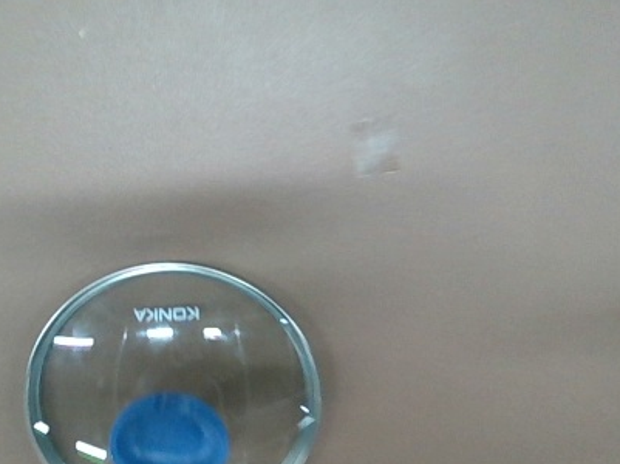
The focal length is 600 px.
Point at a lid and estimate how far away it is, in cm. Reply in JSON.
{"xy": [172, 379], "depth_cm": 35.8}
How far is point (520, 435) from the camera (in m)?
0.382
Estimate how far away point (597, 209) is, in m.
0.342
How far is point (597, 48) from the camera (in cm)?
31.6
